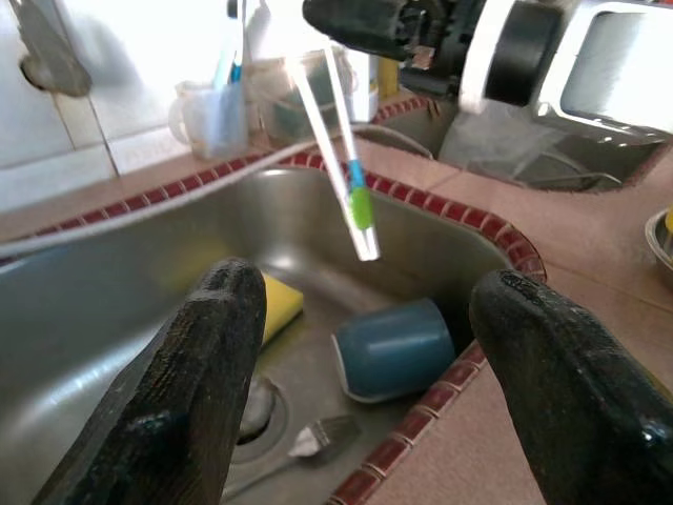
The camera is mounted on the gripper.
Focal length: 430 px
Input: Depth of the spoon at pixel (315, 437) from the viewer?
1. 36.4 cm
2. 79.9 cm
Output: 1
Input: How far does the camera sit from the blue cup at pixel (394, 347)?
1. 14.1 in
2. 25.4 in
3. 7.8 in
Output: 1
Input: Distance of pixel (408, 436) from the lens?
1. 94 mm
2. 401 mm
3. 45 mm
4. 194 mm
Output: 4
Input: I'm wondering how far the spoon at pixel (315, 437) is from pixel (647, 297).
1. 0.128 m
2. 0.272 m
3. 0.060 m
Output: 2
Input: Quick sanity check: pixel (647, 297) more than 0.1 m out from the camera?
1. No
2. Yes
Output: 2
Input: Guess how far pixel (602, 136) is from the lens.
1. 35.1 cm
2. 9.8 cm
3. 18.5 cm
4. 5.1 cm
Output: 3
